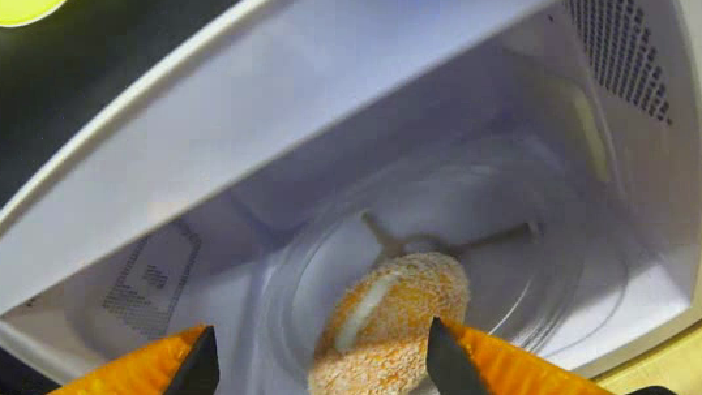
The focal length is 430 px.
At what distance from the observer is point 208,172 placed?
0.090 meters

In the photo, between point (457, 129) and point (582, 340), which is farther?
point (457, 129)

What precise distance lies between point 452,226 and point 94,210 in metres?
0.243

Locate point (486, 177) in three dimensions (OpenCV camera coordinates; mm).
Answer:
(104, -15, 309)

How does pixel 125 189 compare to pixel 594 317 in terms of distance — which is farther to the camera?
pixel 594 317

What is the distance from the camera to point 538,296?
213mm

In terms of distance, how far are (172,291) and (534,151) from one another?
30.2cm

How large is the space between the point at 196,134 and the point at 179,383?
0.260ft

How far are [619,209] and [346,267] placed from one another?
201mm

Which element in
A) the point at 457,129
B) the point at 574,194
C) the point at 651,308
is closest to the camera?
the point at 651,308

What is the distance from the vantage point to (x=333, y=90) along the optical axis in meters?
0.081

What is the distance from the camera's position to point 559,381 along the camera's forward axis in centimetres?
9.7

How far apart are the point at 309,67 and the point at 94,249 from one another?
86 mm

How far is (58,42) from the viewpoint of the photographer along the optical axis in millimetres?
411

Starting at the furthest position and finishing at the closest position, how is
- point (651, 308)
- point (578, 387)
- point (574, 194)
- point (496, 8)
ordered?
point (574, 194)
point (651, 308)
point (578, 387)
point (496, 8)

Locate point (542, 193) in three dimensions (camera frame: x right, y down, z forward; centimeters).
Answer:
(13.2, -0.1, 26.7)

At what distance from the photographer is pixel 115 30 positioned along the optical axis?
0.425 m

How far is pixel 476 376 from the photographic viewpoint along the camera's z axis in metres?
0.105

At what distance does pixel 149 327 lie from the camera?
0.250 m

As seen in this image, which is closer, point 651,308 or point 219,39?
point 219,39

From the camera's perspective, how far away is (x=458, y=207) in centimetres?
30.3

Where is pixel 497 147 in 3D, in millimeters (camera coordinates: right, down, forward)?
(120, -43, 323)

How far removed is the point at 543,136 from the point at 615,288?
0.471ft
